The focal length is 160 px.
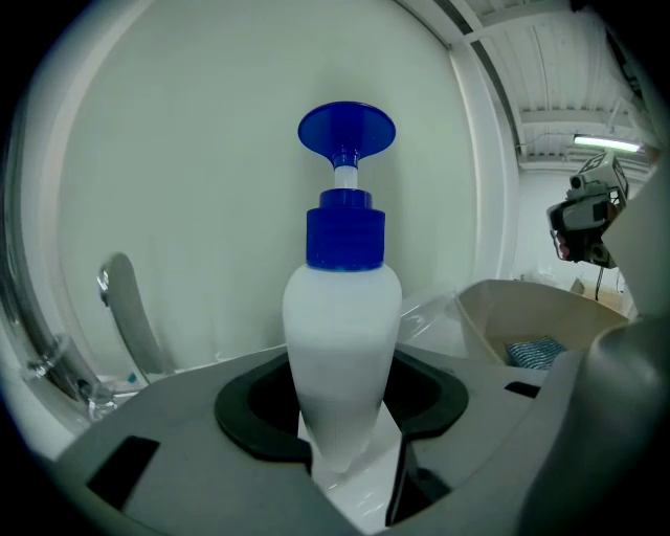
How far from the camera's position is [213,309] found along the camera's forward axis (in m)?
0.181

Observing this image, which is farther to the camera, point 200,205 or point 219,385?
point 200,205

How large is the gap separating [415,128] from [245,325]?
0.460 metres

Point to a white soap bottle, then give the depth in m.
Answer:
[343, 335], 0.053 m

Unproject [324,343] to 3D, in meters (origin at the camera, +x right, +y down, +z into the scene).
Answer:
(-0.005, 0.028, 0.054)

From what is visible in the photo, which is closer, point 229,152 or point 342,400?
point 342,400

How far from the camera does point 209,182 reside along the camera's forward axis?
165mm

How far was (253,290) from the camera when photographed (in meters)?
0.191

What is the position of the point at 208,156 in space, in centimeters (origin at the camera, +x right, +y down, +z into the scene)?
(-17.8, -15.4, 15.6)

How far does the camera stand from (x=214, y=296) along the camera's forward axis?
181 millimetres

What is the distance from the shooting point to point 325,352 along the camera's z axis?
0.055m

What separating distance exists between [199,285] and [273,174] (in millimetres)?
182

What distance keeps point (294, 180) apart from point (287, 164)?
2.6 cm

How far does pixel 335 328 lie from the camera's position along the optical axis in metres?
0.053

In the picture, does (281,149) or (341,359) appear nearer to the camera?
(341,359)

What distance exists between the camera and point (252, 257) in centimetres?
18.8

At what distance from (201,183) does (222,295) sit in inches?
6.15

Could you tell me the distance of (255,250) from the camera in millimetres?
188
